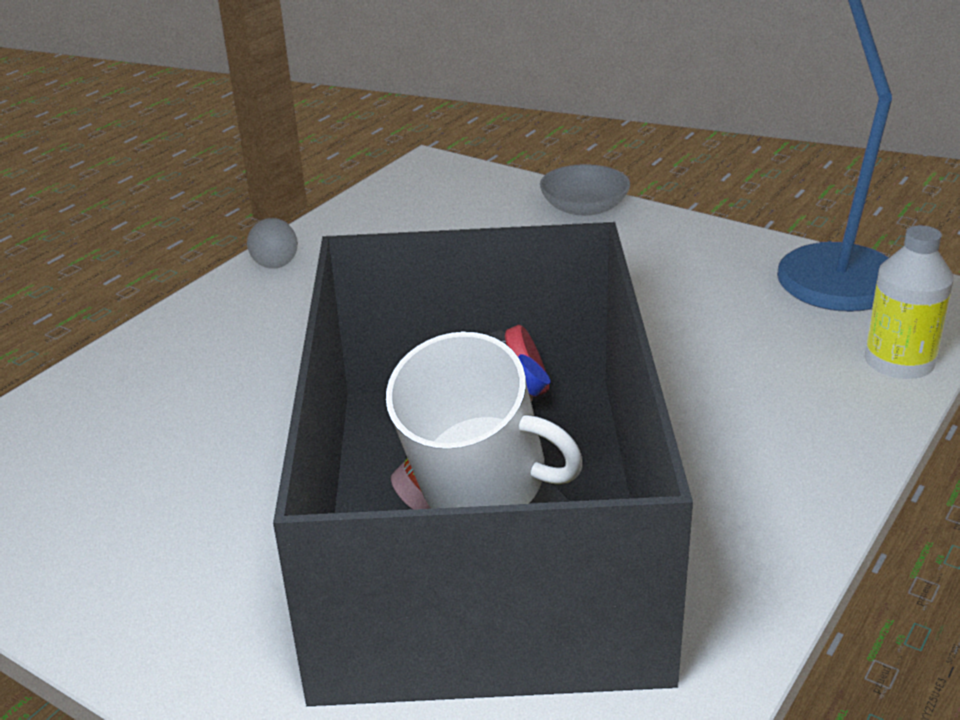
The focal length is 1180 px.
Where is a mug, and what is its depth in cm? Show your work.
Location: (466, 407)
Edge pixels: (408, 458), (528, 395)
Span in the image = √((528 − 408)² + (458 − 395)²) = 136 px
Actual span ≈ 8.7 cm
Distance from the camera = focal length × actual span ÷ span in the image = 1180 × 8.7 ÷ 136 = 75.5 cm
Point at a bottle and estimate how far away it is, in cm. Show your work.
Location: (910, 307)
Edge pixels: (895, 377), (925, 226)
Span in the image = √((925 − 895)² + (377 − 226)²) = 154 px
Actual span ≈ 14.6 cm
Distance from the camera = focal length × actual span ÷ span in the image = 1180 × 14.6 ÷ 154 = 111.9 cm
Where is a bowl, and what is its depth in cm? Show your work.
Location: (584, 189)
Edge pixels: (541, 190), (627, 190)
Span in the image = 627 − 541 = 86 px
Actual span ≈ 10.5 cm
Distance from the camera = focal length × actual span ÷ span in the image = 1180 × 10.5 ÷ 86 = 144.1 cm
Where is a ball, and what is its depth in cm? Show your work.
Location: (272, 243)
Edge pixels: (249, 232), (294, 254)
Span in the image = √((294 − 249)² + (254 − 232)²) = 50 px
Actual span ≈ 5.5 cm
Distance from the camera = focal length × actual span ÷ span in the image = 1180 × 5.5 ÷ 50 = 129.8 cm
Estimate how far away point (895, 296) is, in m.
1.082
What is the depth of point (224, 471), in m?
1.044
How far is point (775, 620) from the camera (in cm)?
87.2
